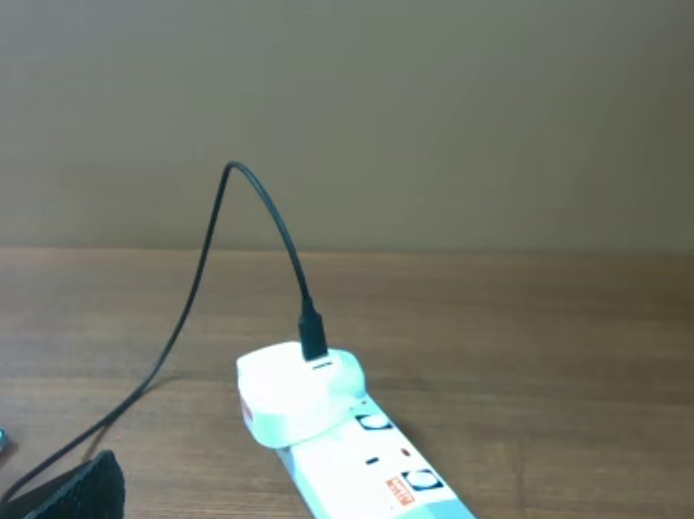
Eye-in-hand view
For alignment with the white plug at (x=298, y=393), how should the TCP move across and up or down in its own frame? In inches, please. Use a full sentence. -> The alignment correction needed for the white plug at (x=298, y=393) in the tool frame is 2.5 in to the left and 5.0 in down.
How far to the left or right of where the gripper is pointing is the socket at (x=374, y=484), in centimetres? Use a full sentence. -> With respect to the gripper tips, the lateral displacement of the socket at (x=374, y=484) is 2.1 cm to the left.
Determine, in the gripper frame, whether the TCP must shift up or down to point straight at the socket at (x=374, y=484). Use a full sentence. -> In the gripper frame, pointing straight at the socket at (x=374, y=484) requires the gripper to move down.
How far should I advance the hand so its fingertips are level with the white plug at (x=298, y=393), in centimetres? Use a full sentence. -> The gripper's remaining advance to be level with the white plug at (x=298, y=393) is 20.1 cm.
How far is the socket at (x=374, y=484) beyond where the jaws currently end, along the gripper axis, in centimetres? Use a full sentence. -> The remaining forward travel before the fingers are even with the socket at (x=374, y=484) is 16.5 cm.
